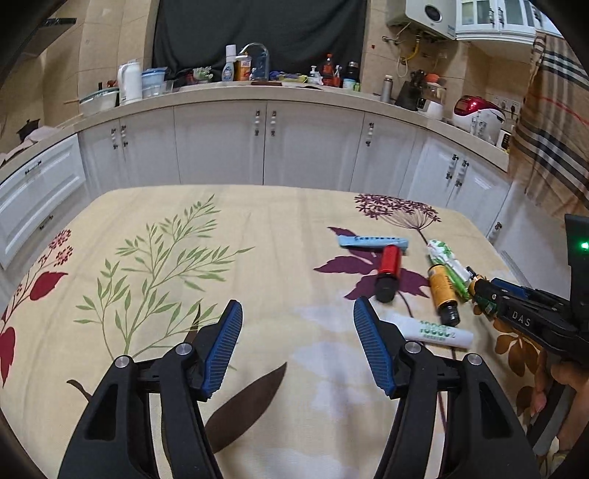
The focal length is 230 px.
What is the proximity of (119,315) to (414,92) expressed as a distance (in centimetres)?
161.4

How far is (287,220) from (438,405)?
266mm

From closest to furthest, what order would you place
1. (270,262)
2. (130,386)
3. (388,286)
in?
(130,386)
(388,286)
(270,262)

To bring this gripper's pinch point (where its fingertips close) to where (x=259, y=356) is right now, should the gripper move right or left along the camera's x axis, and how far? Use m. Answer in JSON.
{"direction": "left", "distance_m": 0.028}

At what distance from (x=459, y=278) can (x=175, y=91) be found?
1649 mm

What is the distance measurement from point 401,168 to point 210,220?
1.07 m

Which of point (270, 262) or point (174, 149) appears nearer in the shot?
point (270, 262)

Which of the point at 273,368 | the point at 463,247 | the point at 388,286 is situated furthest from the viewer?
the point at 463,247

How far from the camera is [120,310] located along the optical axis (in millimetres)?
156

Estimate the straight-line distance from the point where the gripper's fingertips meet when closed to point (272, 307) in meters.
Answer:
0.06

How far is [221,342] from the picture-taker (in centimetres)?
8.0

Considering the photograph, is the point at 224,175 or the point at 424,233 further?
the point at 224,175

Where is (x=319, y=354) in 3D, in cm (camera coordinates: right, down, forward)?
(1.6, 8.1, 15.7)

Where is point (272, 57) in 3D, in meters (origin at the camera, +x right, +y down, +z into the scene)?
(-0.164, -1.241, 1.081)

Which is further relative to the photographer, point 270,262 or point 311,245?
point 311,245

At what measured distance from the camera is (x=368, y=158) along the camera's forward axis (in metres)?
1.01

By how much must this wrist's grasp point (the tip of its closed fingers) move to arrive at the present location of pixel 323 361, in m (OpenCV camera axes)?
(0.019, 0.050, 0.023)

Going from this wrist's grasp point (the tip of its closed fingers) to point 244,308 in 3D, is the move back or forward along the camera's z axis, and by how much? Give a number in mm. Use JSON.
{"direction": "forward", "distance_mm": 53}

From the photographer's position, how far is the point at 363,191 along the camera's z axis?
3.715ft

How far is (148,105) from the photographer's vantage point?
0.72 meters

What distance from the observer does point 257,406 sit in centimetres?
12.2

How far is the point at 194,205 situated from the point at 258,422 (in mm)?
289

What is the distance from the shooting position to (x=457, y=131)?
2.175 ft

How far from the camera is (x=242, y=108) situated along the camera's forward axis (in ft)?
2.68

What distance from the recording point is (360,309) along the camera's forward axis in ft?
0.34

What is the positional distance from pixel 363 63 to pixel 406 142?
2.389 ft

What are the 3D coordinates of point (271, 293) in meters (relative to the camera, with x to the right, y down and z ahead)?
(-0.023, 0.042, 0.198)
